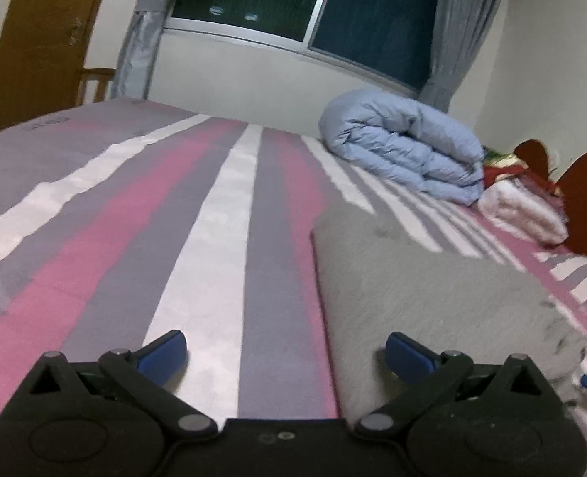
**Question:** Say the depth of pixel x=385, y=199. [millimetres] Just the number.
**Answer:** 593

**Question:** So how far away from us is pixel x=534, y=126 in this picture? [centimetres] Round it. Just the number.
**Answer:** 121

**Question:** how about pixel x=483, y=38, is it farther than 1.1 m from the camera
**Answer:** yes

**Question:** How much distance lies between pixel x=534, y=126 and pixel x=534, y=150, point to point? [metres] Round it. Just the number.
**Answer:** 0.20

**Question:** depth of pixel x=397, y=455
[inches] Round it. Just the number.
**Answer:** 2

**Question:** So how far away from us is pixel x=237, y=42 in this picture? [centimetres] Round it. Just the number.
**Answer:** 141

